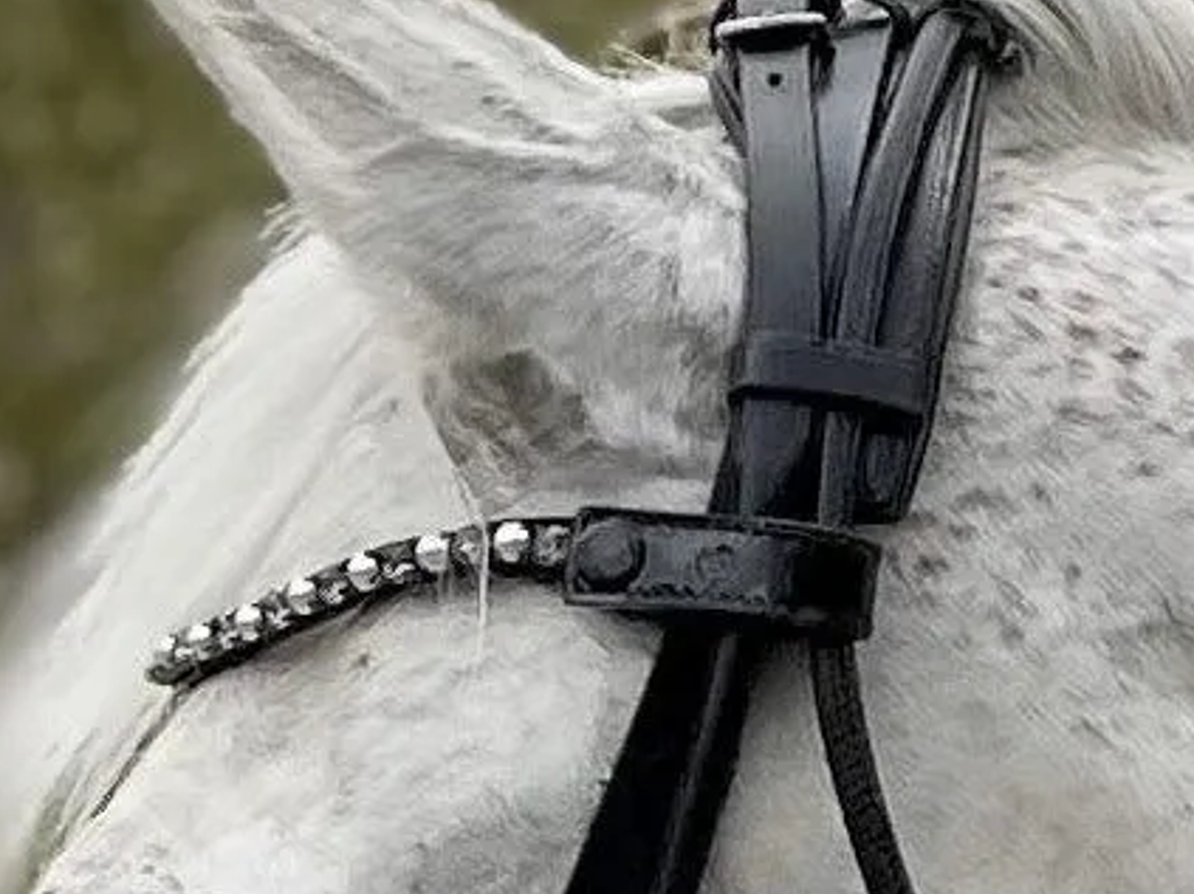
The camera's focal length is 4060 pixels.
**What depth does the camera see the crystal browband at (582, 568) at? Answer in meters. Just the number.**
0.818

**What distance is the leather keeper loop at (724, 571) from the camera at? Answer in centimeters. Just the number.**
81.3

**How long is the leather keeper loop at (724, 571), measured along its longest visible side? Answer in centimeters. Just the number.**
6.2

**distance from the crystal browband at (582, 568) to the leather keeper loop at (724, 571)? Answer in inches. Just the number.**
1.1

